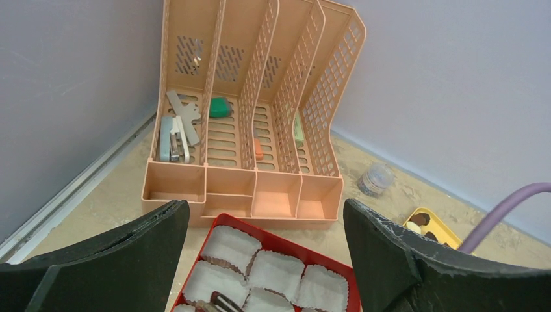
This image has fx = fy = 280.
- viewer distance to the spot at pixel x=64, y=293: 6.2 cm
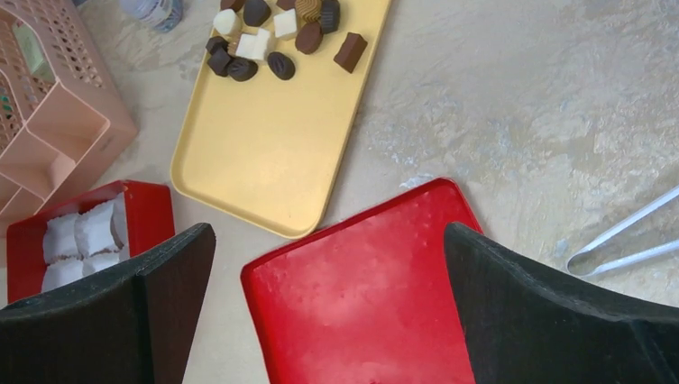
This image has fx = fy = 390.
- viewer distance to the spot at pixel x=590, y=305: 7.3 cm
